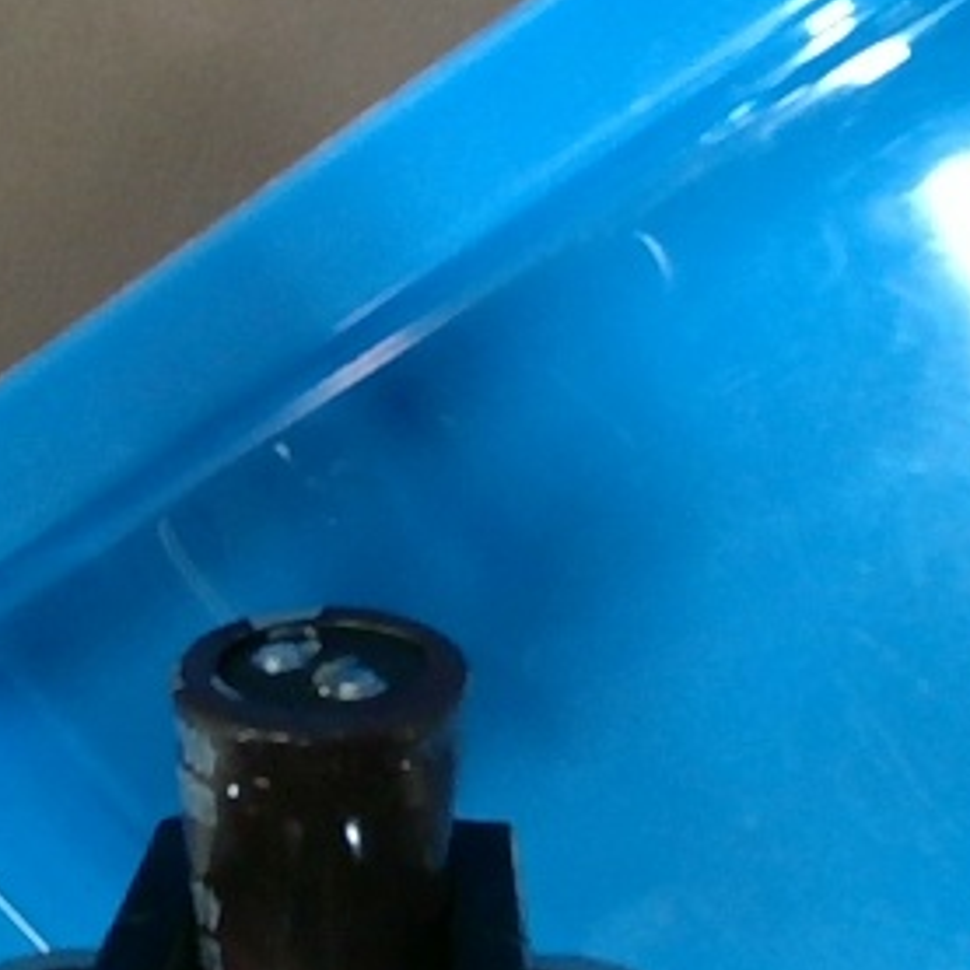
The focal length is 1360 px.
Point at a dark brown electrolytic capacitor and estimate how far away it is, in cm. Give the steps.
Location: (316, 719)
Opposite edges: (201, 933), (442, 933)
Apparent span = 442 − 201 = 241 px
True span ≈ 2.3 cm
Distance = focal length × true span ÷ apparent span = 1360 × 2.3 ÷ 241 = 13.0 cm
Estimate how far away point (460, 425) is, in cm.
15.3
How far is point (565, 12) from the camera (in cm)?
10.6
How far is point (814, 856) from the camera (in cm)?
17.0
